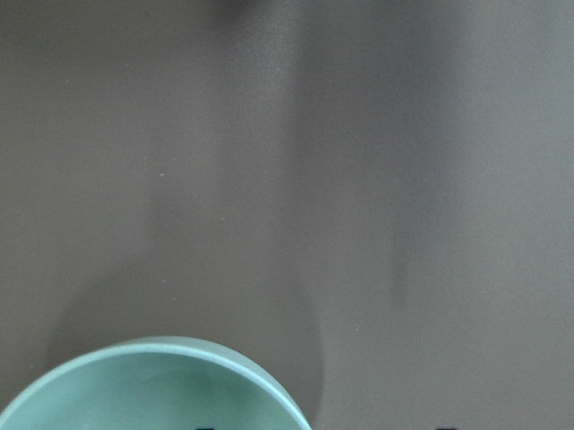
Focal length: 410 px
I'd like the distance from the camera to the spot at (512, 331). 0.21 m.
How far is the spot at (12, 259) located from the spot at (40, 183)? 0.04 m.
How far does the camera sit from the spot at (287, 97)? 0.20 m.
